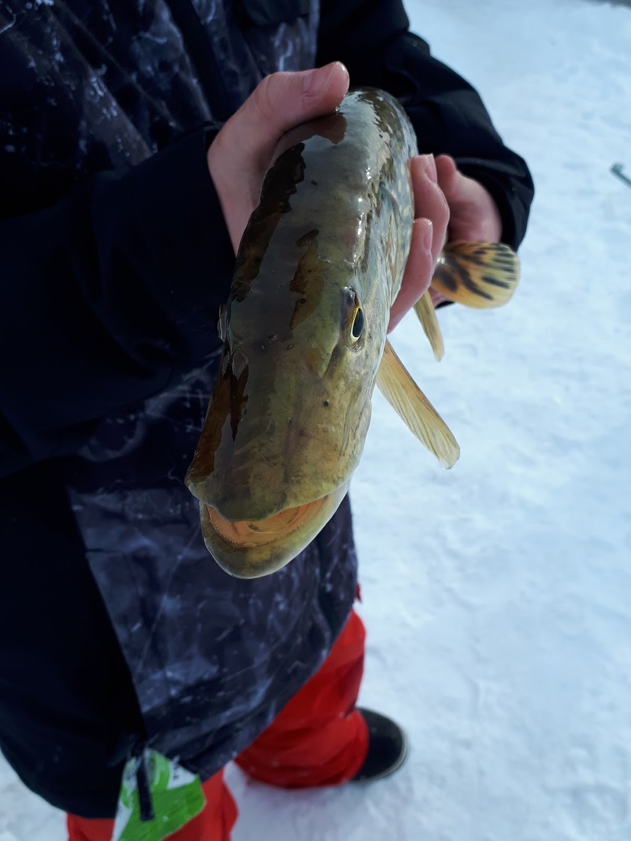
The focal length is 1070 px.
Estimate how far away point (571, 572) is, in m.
1.96
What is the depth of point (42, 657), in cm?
110.2
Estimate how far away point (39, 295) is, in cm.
88.4
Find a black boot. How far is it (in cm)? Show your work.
Position in the image: (381, 748)
Opposite edges: (378, 779), (384, 716)
Apparent size = √((384 - 378)² + (779 - 716)²) = 63 px
True size ≈ 10.0 cm
Distance from the camera = focal length × true size / apparent size = 1070 × 10.0 / 63 = 169.8 cm
